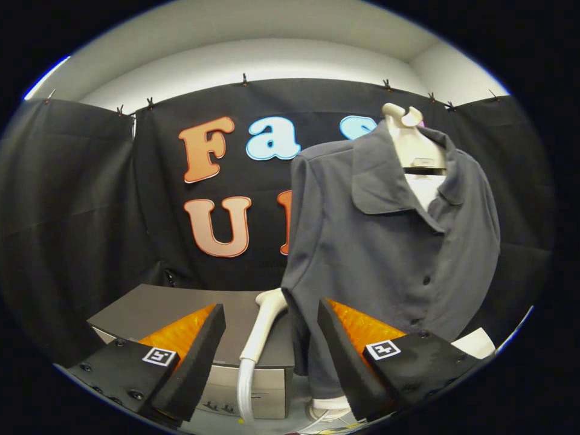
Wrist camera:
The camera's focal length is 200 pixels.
Operator: The point at (359,252) — depth in millimetres?
Robot: 274 mm
Operator: Which has the larger depth value, the grey box @ (162,310) or the grey shirt @ (391,241)?
Robot: The grey box
Operator: I want to know how far the point at (209,258) is from the camera. (Unit: millimetres)
Robot: 1008 mm
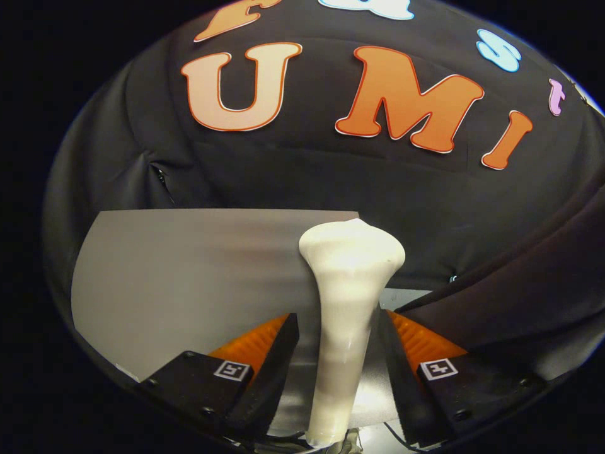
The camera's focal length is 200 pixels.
Operator: The point at (299,263) — depth in millimetres?
Robot: 185 mm
Operator: Which has the larger depth value, the point at (212,328) or the point at (198,213)?
Robot: The point at (198,213)
Operator: I want to know how far the grey table @ (184,271) is from the camera. (Unit: millimetres)
Robot: 177 mm
